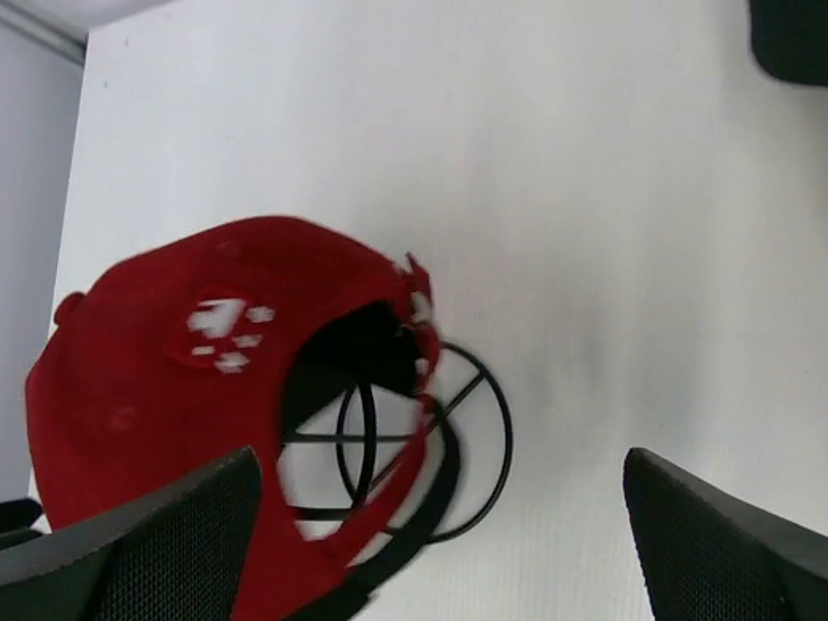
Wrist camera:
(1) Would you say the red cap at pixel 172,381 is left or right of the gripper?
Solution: left
